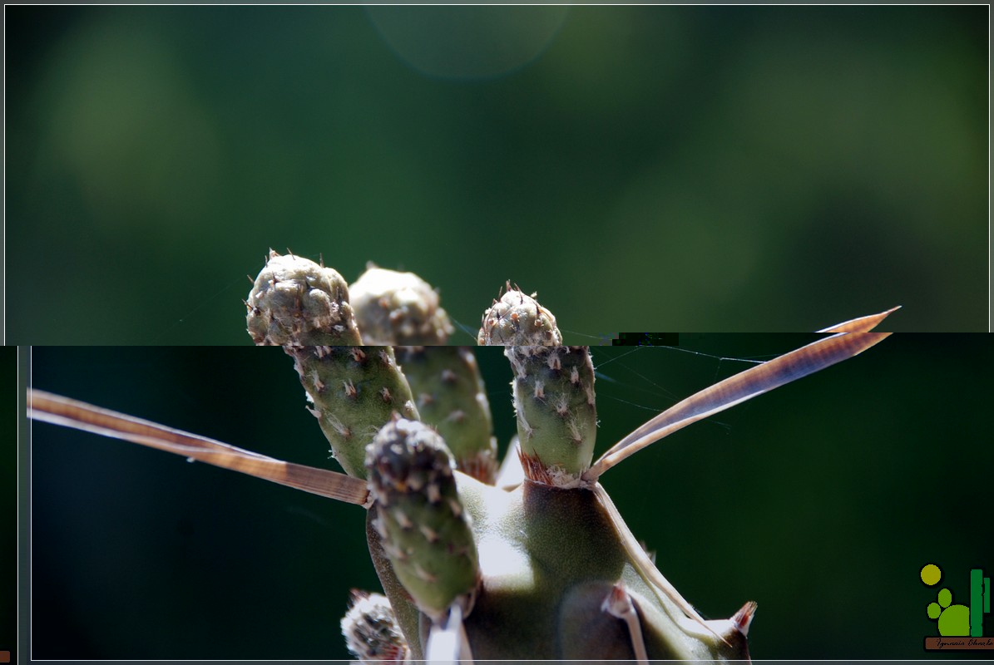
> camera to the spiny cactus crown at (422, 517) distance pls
10.0 centimetres.
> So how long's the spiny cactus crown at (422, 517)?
1.7 centimetres.
